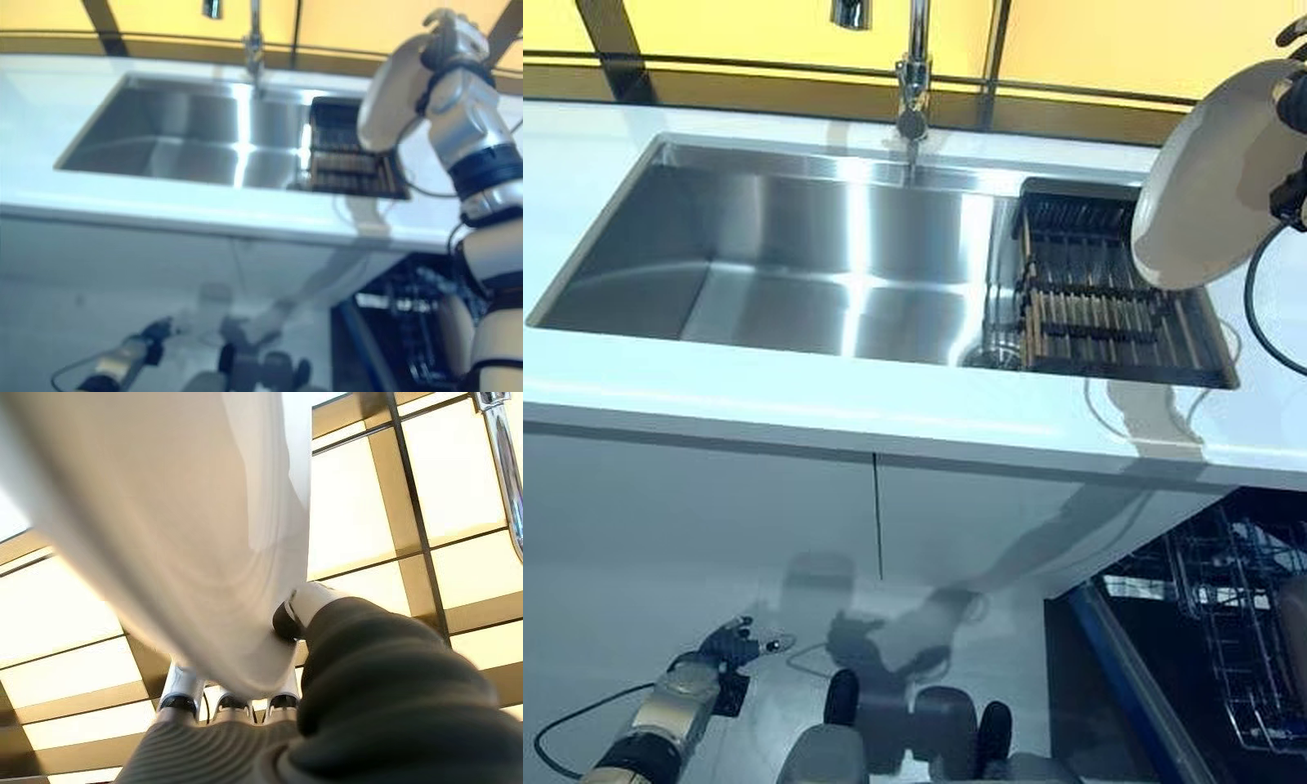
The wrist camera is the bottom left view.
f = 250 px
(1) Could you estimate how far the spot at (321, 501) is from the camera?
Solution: about 448 mm
